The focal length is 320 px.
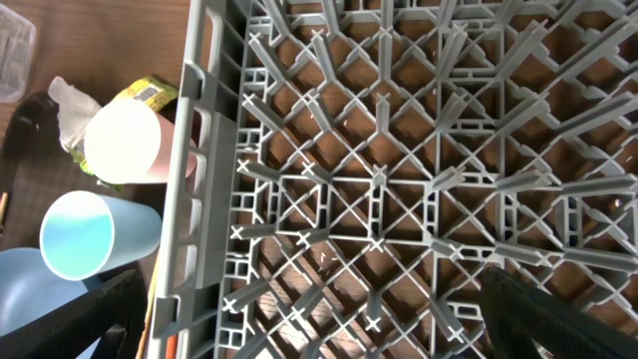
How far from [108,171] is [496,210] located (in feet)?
1.131

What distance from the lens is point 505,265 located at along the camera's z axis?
283mm

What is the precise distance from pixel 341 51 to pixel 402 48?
62mm

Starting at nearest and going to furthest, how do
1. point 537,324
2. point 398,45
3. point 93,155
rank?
point 537,324 < point 93,155 < point 398,45

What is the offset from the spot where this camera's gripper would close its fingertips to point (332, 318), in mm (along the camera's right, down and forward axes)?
(16, 101, 216)

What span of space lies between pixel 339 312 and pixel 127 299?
0.258 metres

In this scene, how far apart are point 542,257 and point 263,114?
231 mm

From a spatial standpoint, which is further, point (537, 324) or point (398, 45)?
point (398, 45)

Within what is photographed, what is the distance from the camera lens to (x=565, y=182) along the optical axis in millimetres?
272

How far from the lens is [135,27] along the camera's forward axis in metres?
0.407

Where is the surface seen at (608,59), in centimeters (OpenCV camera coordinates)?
(25.8, -10.5, 28.3)

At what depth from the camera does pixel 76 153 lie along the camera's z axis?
0.345 meters

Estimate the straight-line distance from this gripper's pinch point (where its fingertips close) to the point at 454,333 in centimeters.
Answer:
15.8

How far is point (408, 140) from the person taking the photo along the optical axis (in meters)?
0.313

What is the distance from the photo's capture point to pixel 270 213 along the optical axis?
0.321 m

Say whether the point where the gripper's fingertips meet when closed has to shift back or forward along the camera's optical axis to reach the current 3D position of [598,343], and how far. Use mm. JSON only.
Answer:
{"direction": "back", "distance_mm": 39}

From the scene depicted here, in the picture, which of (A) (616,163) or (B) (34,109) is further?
(B) (34,109)

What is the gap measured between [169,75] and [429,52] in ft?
0.968

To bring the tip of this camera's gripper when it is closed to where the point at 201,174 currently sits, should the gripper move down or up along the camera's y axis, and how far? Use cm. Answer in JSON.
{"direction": "up", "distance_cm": 3.8}

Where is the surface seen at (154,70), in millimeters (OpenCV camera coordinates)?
(-197, -131, 392)

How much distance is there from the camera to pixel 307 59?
0.343 m

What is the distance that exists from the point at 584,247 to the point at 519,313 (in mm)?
255

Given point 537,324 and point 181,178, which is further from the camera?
point 181,178

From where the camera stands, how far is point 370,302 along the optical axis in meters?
0.270

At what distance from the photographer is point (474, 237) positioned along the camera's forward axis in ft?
0.949

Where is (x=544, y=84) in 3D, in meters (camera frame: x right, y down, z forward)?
(0.211, -0.086, 0.296)

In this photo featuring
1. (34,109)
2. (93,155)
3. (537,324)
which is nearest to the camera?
(537,324)
